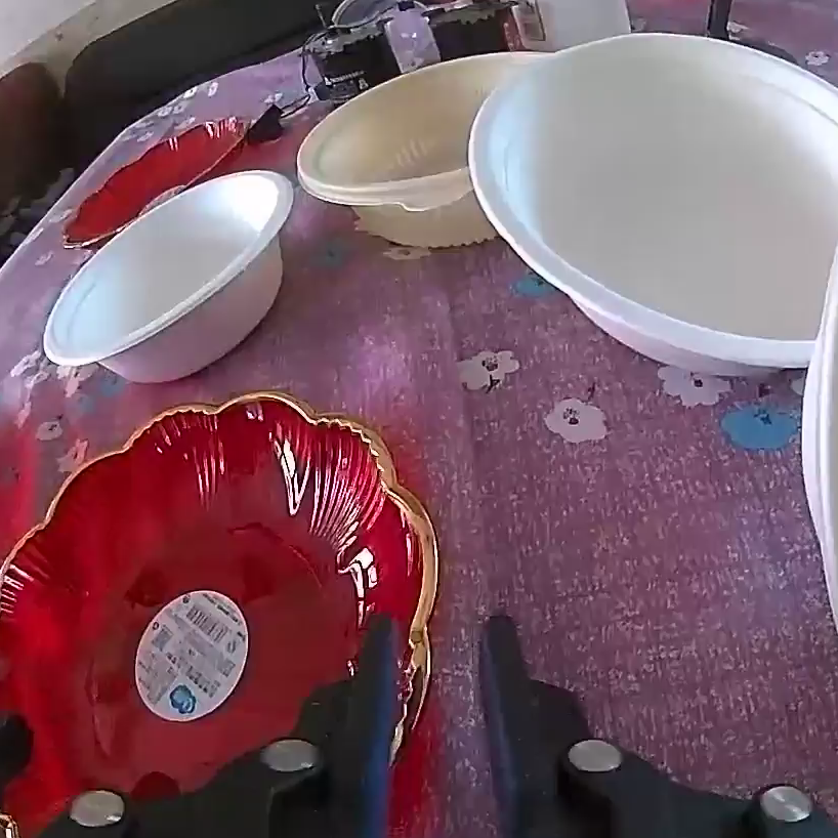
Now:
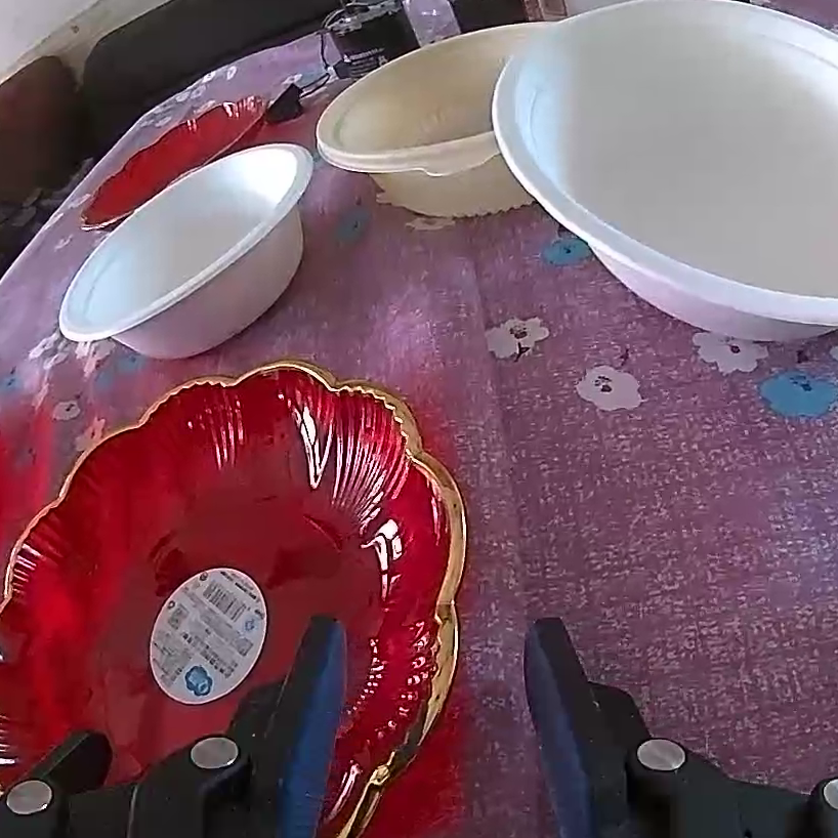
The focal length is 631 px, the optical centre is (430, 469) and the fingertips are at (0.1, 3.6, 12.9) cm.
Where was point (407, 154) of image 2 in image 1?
[383, 187]
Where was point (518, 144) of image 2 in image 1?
[492, 185]
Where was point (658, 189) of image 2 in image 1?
[626, 226]
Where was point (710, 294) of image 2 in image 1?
[672, 336]
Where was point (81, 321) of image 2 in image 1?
[65, 345]
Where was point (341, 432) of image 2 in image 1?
[319, 464]
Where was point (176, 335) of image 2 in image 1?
[158, 360]
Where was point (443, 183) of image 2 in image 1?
[418, 217]
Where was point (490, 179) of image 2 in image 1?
[463, 215]
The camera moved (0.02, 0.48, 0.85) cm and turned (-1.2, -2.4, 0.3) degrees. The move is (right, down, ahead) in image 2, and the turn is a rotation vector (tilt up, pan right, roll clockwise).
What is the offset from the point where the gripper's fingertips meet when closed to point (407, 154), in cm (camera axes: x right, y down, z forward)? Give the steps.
Same point in image 1: (383, 187)
Lens distortion: too large to triangulate
Estimated depth ≈ 20.6 cm
Right of the camera ≈ -0.8 cm
Down from the camera ≈ -11.3 cm
Offset = (right, down, depth) - fingertips = (-0.8, -11.3, 20.6) - (0.1, 3.6, 12.9) = (-0.9, -14.9, 7.7) cm
Between the fingers? no
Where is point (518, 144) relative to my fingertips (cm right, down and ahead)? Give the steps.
Same point in image 1: (492, 185)
Lens distortion: too large to triangulate
Estimated depth ≈ 14.9 cm
Right of the camera ≈ 2.3 cm
Down from the camera ≈ -8.5 cm
Offset = (right, down, depth) - fingertips = (2.3, -8.5, 14.9) - (0.1, 3.6, 12.9) = (2.2, -12.1, 2.0) cm
Between the fingers? no
